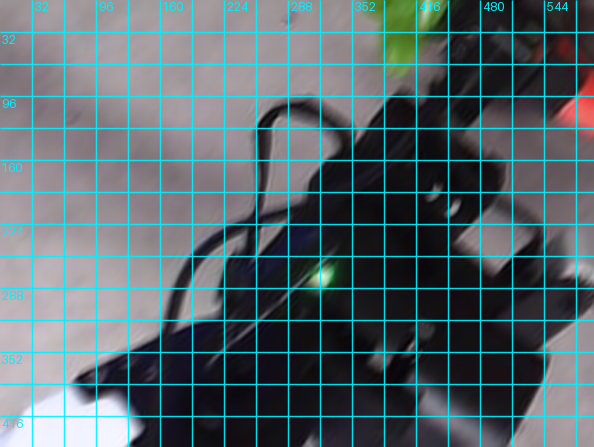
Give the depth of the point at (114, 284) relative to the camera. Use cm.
approximately 70.4 centimetres

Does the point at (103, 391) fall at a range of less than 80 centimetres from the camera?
yes

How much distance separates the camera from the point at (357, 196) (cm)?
approximately 40.6 centimetres

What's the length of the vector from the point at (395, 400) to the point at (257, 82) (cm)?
approximately 24.6 centimetres

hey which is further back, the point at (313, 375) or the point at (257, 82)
the point at (257, 82)

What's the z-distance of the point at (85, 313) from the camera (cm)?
approximately 73.3 centimetres

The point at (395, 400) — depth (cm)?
approximately 35.7 centimetres

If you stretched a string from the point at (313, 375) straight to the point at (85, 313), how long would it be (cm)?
approximately 39.9 centimetres

